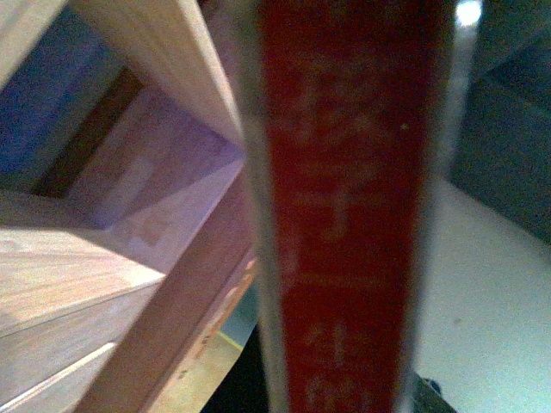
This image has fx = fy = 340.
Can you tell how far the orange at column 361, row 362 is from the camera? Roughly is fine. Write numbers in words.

No orange in this image

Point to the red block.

column 343, row 215

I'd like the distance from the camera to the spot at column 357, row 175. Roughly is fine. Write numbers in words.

Five centimetres

